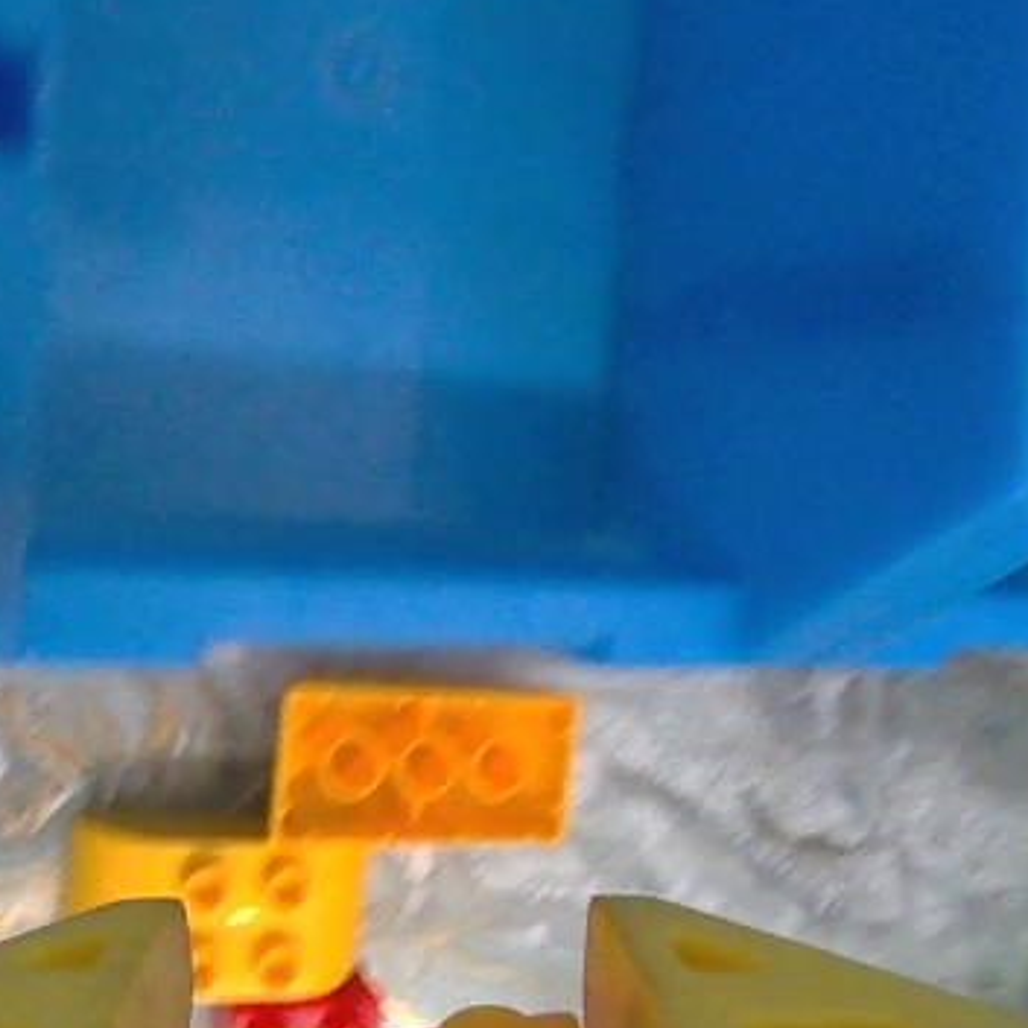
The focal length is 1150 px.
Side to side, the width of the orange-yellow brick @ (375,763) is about 3.1 centimeters.
